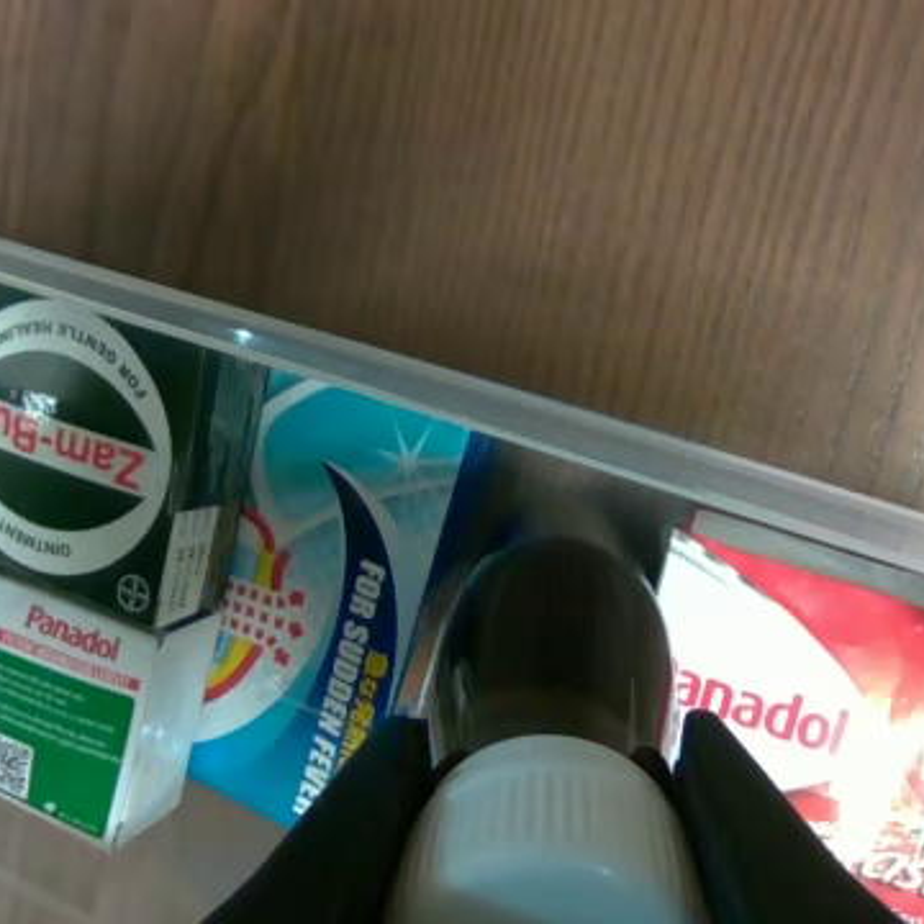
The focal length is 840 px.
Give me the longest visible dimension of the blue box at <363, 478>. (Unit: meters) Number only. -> 0.100
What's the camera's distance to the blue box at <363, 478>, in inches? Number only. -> 7.1
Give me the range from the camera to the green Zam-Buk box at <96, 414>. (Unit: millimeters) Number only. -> 166
